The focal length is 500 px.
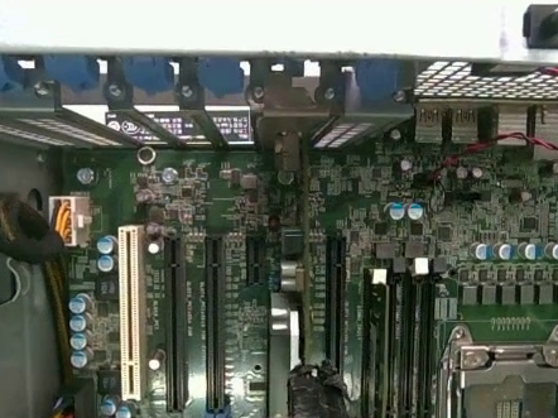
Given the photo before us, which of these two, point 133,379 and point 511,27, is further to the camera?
point 133,379

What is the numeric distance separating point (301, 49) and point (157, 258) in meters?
0.171

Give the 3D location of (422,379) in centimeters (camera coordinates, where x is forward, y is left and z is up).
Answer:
(25.6, -7.6, -9.0)

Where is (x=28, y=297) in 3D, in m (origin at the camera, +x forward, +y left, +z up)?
(0.227, 0.115, -0.040)

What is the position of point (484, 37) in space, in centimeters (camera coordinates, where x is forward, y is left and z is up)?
(10.5, -4.3, 3.6)

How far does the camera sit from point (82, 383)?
0.244 metres

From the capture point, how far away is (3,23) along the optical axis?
10.1 cm

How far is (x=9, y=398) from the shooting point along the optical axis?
0.207 meters

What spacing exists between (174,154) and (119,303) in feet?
0.265

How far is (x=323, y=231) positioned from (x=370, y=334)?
0.059m

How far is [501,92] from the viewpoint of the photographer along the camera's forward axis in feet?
0.687

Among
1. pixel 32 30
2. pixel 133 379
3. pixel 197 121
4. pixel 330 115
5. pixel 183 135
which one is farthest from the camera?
pixel 133 379

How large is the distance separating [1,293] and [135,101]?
4.48 inches

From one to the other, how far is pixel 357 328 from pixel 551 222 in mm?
117

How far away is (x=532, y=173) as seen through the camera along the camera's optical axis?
25.8 cm

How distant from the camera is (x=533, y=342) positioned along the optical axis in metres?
0.259

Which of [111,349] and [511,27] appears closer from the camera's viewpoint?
[511,27]

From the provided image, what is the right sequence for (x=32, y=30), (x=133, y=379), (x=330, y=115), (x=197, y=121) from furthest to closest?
(x=133, y=379)
(x=197, y=121)
(x=330, y=115)
(x=32, y=30)

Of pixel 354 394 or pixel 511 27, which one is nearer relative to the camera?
pixel 511 27

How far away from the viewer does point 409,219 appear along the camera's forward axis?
0.841 ft

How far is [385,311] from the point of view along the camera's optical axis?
251 mm

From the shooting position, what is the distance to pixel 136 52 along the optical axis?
104mm

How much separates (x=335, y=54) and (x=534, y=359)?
0.228 metres
